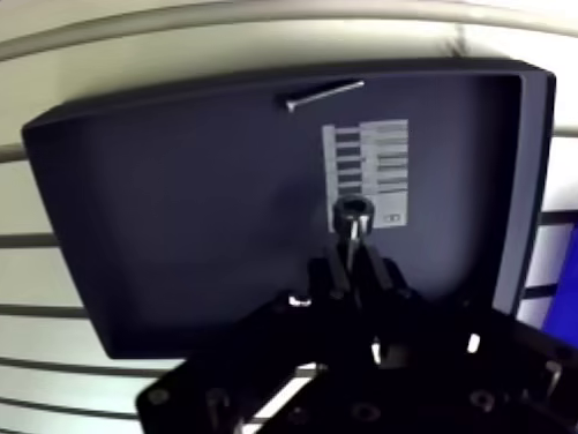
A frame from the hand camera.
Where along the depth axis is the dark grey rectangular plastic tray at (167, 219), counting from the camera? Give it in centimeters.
19.6
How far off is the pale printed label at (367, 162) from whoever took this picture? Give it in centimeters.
18.4
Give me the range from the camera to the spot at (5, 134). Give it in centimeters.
17.7
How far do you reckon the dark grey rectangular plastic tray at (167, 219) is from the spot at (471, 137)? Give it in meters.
0.140
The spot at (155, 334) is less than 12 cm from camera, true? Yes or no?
no
